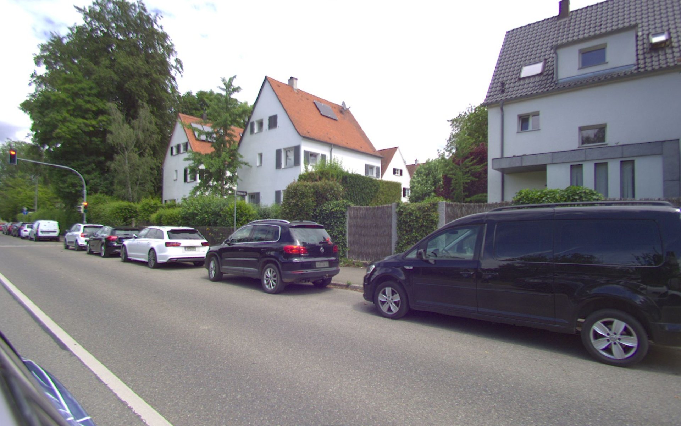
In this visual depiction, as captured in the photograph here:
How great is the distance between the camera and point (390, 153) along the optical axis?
163 ft

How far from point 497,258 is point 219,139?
24.3 meters

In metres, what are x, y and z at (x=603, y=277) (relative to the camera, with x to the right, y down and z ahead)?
(3.07, 0.73, 4.05)

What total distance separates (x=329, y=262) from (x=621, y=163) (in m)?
11.0

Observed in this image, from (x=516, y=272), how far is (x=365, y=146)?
25.7 meters

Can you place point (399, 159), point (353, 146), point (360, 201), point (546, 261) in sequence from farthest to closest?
1. point (399, 159)
2. point (353, 146)
3. point (360, 201)
4. point (546, 261)

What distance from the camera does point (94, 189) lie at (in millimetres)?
34389

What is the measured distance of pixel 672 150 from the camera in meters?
11.2

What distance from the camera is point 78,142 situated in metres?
32.9

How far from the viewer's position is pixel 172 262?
12.1 m

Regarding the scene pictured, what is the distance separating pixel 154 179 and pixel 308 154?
76.1 feet

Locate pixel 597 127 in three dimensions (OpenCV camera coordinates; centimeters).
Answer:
(1077, -334, 1453)

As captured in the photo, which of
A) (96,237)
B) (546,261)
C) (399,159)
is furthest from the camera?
(399,159)

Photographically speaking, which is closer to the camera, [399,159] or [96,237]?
[96,237]

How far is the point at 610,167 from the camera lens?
12246 mm

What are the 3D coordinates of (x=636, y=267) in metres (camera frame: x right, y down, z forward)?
(3.30, 0.60, 3.88)

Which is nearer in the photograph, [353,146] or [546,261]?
[546,261]

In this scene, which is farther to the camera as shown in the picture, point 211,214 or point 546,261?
point 211,214

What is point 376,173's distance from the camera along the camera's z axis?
2974 cm

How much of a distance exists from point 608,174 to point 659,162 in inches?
55.0

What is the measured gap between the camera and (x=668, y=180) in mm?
11251

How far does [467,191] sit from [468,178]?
1.46 metres

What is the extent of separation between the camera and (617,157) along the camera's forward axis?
39.7ft
